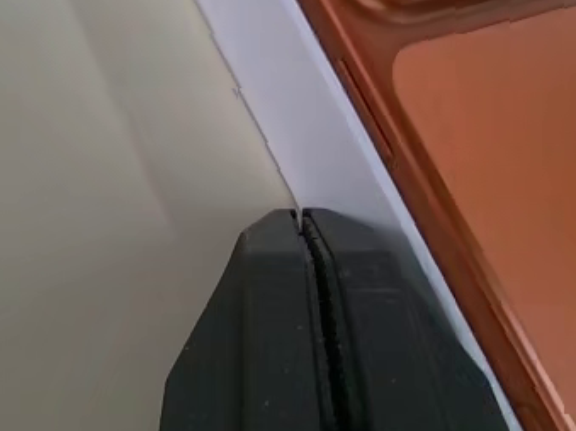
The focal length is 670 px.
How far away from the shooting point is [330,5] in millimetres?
100

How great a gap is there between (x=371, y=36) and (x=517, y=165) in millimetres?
30

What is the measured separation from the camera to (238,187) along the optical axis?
0.104m

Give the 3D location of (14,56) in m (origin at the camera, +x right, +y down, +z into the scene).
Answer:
(-0.041, -0.024, 0.095)

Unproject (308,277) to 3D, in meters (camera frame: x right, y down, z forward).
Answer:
(0.002, 0.007, 0.075)

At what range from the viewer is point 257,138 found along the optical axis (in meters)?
0.108

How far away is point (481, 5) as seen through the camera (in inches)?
4.63

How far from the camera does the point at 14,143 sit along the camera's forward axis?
0.296 ft

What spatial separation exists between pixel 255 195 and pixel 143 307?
2.5 centimetres

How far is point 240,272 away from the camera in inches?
3.00

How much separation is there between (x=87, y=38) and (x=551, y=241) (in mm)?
78

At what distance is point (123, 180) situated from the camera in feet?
0.315

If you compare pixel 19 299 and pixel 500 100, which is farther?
pixel 500 100

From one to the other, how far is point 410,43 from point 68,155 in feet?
0.182

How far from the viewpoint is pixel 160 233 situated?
0.315 feet

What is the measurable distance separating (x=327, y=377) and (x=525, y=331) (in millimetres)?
41

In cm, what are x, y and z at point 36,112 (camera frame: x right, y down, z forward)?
(-3.6, -1.5, 9.3)

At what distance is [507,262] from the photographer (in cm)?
9.7
